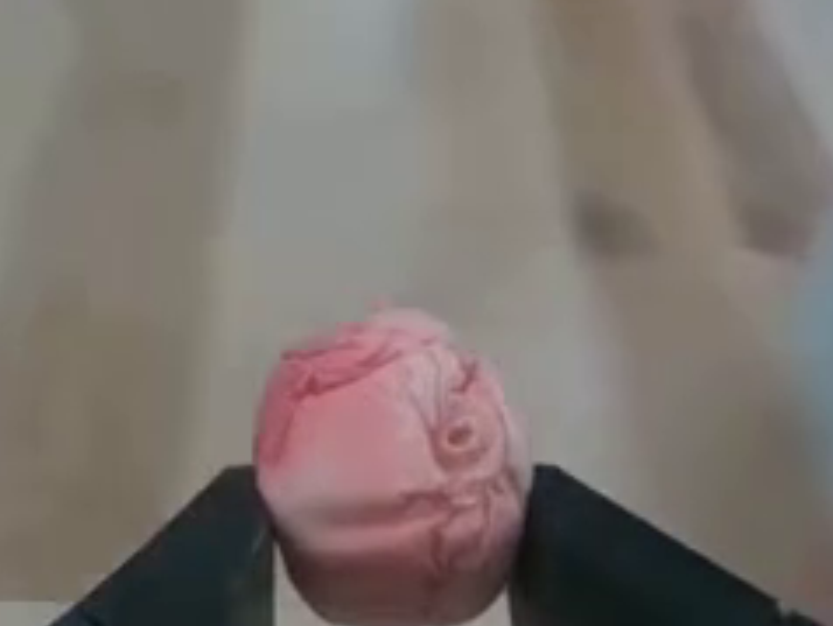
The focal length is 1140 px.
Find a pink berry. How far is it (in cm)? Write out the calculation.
Pixel: (379, 470)
Edges: (276, 520), (523, 431)
Apparent size = √((523 − 276)² + (520 − 431)²) = 263 px
Physical size ≈ 2.3 cm
Distance from the camera = focal length × physical size / apparent size = 1140 × 2.3 / 263 = 10.0 cm
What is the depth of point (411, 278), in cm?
26.5
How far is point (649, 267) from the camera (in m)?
0.275
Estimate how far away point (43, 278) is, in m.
0.254
